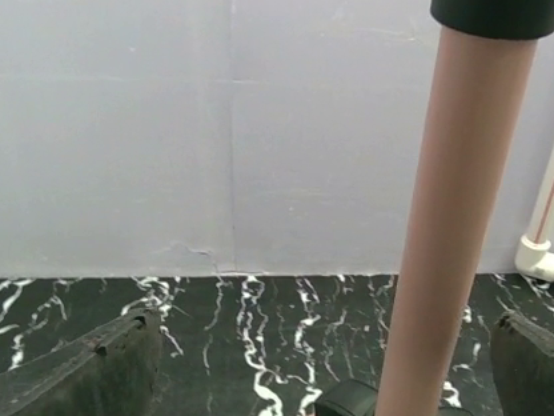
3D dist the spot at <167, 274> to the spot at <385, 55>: 13.6 inches
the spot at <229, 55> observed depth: 21.9 inches
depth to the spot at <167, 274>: 26.8 inches
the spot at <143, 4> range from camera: 21.0 inches
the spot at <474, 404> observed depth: 20.4 inches
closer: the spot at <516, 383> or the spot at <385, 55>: The spot at <516, 383>
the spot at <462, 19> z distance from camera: 4.3 inches
